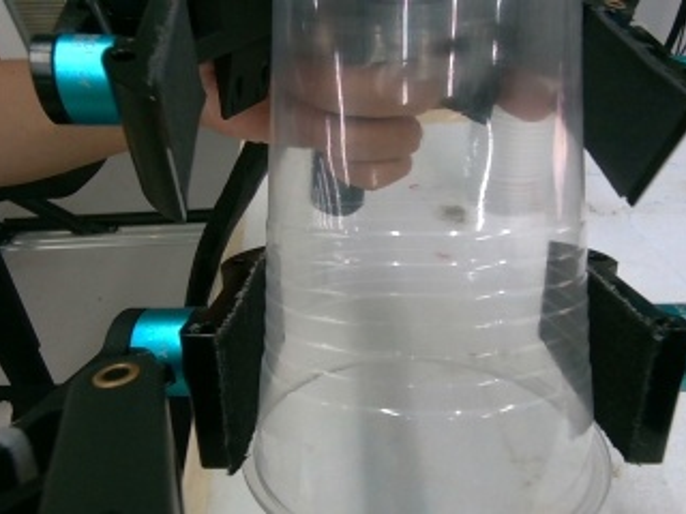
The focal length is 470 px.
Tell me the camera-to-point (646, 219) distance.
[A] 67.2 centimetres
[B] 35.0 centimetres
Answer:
B
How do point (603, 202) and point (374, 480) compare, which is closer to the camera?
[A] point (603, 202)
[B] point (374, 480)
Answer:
B
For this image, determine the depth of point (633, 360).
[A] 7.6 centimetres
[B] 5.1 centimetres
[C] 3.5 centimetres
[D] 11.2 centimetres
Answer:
A
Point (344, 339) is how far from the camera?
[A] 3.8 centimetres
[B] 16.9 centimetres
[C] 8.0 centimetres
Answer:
C
